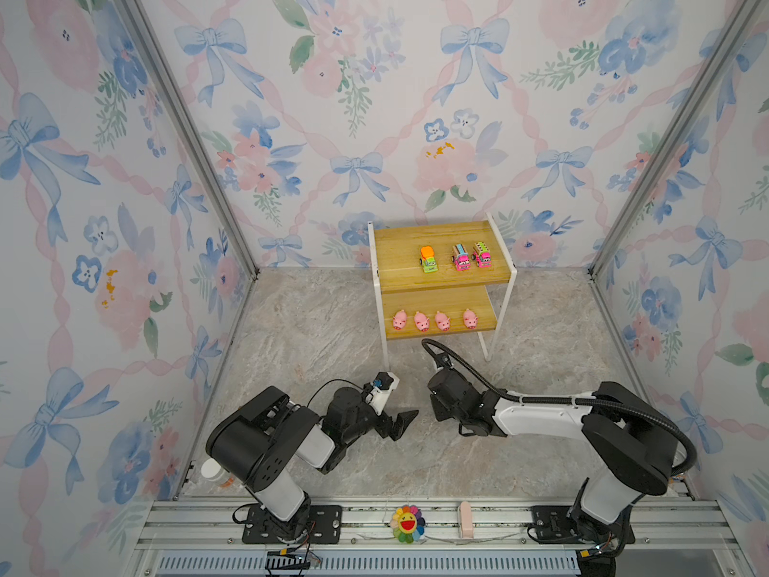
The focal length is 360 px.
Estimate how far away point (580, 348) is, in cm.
103.4
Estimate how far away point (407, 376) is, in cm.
98.1
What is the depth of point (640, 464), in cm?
44.8
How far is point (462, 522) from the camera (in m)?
0.73
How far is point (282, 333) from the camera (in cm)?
106.8
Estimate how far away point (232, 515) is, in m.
0.75
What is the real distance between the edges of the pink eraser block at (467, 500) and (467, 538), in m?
0.07
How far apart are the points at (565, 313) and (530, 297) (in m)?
0.11
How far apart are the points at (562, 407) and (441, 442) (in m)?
0.41
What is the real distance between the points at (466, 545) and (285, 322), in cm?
75.1
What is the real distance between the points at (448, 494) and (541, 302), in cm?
64.7
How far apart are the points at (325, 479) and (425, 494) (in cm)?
23.0
